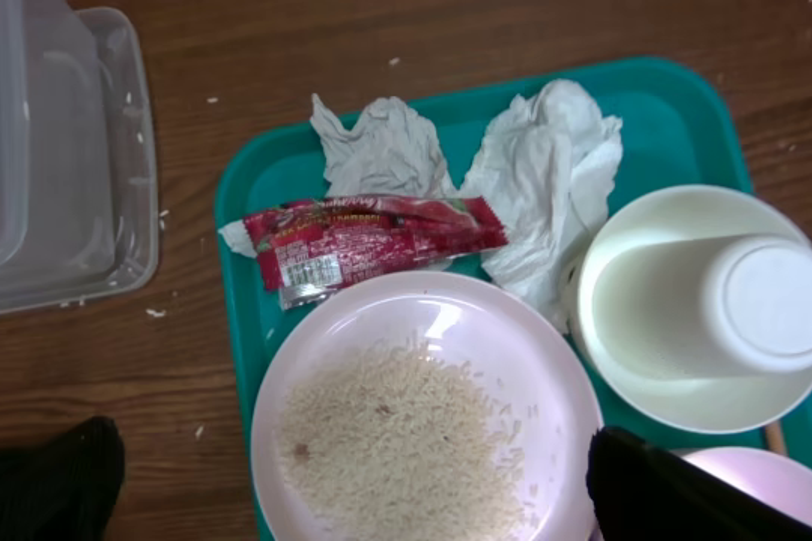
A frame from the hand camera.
1. Is the part of the teal tray at column 681, row 148 lost if only the left half of the frame is kept?
Yes.
2. With the camera held level facing north, which way from centre lies the teal tray at column 681, row 148, east or west?
East.
